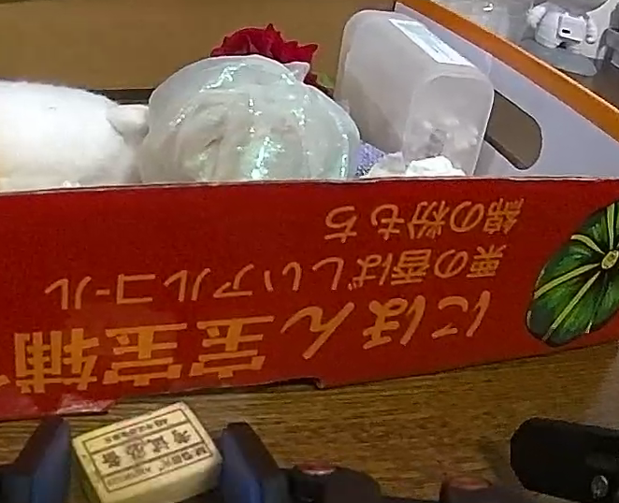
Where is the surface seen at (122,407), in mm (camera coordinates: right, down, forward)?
(-48, 41, 173)

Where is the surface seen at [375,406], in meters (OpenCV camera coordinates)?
(0.020, 0.044, 0.198)

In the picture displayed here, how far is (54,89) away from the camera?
0.755 ft

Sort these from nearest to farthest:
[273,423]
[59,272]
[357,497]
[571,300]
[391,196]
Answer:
1. [357,497]
2. [59,272]
3. [391,196]
4. [273,423]
5. [571,300]

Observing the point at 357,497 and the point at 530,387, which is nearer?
the point at 357,497

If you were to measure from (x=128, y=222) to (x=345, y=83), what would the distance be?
0.21 m

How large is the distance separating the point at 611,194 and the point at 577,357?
0.228 feet

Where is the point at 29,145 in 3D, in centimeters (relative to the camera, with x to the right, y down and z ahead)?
(-9.1, -3.6, 21.4)

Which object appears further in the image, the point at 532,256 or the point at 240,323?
the point at 532,256

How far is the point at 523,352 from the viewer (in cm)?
22.4

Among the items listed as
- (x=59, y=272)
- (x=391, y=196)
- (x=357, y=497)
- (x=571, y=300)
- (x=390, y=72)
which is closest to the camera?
(x=357, y=497)

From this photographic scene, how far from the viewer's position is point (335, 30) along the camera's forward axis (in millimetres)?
377

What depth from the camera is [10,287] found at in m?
0.14

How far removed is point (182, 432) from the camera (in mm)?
159

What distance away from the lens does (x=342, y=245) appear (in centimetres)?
16.5

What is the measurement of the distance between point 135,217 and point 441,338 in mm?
103

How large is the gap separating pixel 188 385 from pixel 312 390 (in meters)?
0.04

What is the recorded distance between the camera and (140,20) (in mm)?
333

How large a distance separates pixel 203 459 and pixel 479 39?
0.820ft

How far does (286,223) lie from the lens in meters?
0.16

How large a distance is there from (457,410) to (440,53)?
156mm

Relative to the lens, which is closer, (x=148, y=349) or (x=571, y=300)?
(x=148, y=349)

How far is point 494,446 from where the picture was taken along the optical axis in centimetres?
19.4
